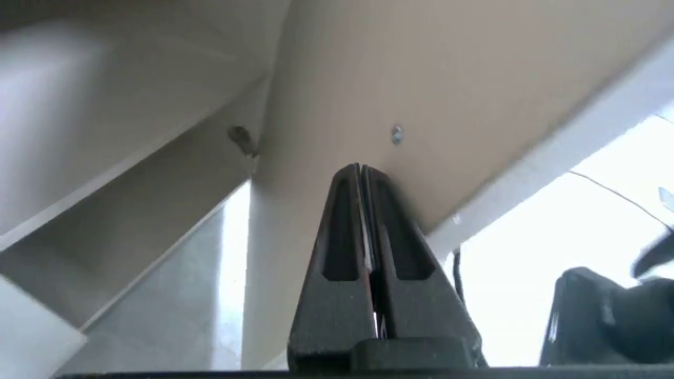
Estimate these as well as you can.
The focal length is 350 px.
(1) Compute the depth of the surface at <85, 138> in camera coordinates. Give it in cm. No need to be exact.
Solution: About 37 centimetres.
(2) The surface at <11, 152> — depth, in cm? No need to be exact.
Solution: About 34 centimetres.
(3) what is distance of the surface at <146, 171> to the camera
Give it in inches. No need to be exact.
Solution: About 26 inches.
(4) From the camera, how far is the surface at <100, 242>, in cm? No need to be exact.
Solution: About 57 centimetres.
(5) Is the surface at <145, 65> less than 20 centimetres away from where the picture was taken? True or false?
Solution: False.
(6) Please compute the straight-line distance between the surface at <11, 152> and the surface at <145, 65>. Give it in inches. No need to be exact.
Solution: About 7 inches.
